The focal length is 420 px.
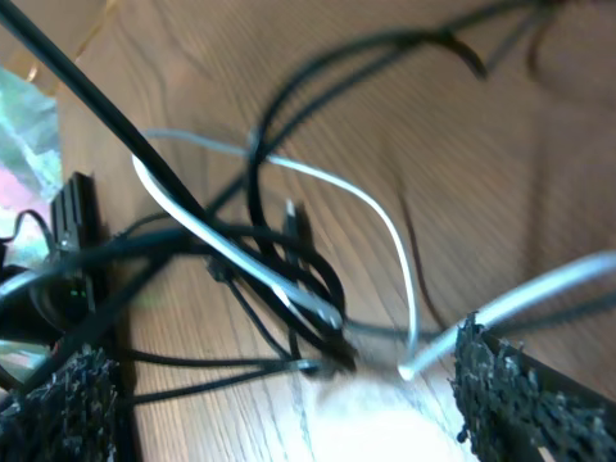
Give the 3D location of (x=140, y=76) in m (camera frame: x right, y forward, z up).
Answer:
(-0.217, 0.517, 0.200)

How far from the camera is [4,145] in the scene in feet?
2.53

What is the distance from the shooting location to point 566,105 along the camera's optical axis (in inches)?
8.16

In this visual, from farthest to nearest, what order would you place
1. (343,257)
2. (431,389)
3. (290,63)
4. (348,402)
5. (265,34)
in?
(265,34) → (290,63) → (343,257) → (348,402) → (431,389)

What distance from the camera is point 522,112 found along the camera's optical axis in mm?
218

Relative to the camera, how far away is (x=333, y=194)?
10.60 inches

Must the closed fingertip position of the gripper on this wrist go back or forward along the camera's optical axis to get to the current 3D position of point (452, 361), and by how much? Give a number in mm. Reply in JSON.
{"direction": "forward", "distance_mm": 101}

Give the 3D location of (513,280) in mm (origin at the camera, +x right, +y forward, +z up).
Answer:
(91, 194, -22)

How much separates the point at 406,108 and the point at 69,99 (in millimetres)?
625

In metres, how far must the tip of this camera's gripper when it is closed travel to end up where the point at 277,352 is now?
0.16

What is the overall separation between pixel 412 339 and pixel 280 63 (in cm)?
25.1

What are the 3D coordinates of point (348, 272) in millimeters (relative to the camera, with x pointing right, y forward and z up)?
(22, 243, -24)

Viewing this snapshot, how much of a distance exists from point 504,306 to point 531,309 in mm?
10

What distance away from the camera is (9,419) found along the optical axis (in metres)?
0.06

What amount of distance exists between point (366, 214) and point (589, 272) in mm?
110

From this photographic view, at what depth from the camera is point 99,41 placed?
0.67 m

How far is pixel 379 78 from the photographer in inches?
11.04

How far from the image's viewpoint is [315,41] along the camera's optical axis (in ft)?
1.09

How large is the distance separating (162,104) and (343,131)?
26.4cm

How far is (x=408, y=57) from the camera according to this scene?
0.27m

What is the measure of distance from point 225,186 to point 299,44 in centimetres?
13.3

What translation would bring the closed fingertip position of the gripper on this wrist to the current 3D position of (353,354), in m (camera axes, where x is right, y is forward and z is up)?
(0.033, 0.130, -0.031)

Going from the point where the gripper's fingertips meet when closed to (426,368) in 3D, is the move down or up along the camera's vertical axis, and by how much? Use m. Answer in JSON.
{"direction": "down", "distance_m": 0.030}

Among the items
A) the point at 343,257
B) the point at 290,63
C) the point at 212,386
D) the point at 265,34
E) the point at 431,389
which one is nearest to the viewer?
the point at 431,389

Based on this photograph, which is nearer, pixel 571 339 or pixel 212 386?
pixel 571 339

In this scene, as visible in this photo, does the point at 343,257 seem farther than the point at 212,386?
No

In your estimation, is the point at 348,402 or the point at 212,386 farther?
the point at 212,386
